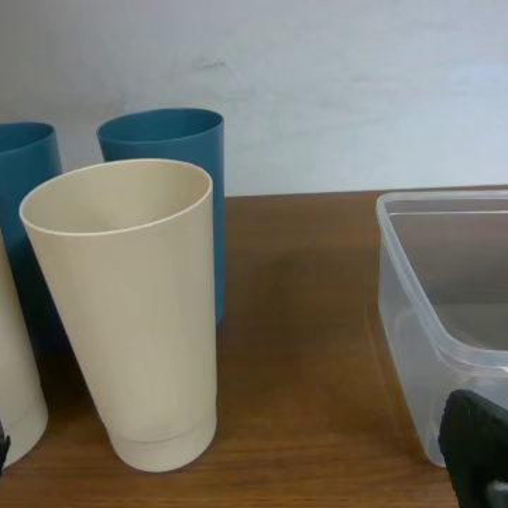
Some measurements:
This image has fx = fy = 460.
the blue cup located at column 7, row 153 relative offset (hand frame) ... Left by 14 cm, then up by 0 cm, then forward by 21 cm.
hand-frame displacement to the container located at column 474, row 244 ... Right by 20 cm, then down by 8 cm, then forward by 26 cm.
